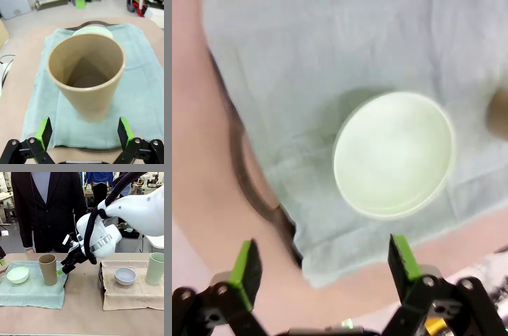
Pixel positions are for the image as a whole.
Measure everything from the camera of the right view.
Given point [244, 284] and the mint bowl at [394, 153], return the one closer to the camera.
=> Point [244, 284]
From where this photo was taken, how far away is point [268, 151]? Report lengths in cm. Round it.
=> About 23 cm
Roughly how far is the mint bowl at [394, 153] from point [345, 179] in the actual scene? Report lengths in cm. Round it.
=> About 6 cm
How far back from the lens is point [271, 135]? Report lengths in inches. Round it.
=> About 9 in
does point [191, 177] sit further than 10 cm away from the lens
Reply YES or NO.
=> YES
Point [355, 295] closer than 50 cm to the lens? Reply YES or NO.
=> YES
